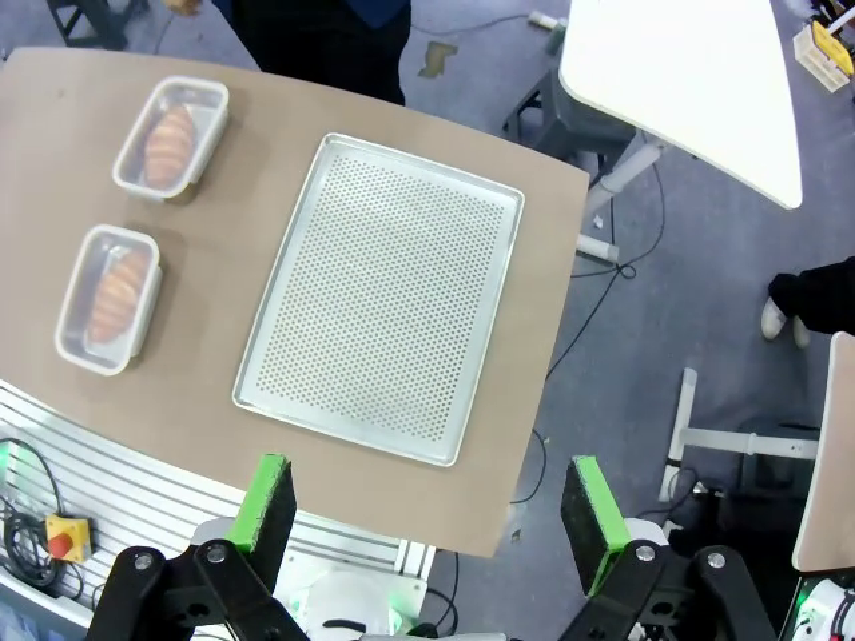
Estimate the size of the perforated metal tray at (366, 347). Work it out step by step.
Real span ≈ 40.7 cm
Edges: (341, 437), (423, 159)
Apparent span = √((423 − 341)² + (437 − 159)²) = 290 px
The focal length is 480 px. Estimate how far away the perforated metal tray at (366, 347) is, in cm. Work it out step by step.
Distance from the camera = focal length × real span ÷ apparent span = 480 × 40.7 ÷ 290 = 67.4 cm
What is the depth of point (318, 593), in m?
0.654
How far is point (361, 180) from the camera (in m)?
0.662
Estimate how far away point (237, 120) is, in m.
0.650
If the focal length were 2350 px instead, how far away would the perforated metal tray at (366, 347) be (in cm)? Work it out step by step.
Distance from the camera = focal length × real span ÷ apparent span = 2350 × 40.7 ÷ 290 = 329.8 cm
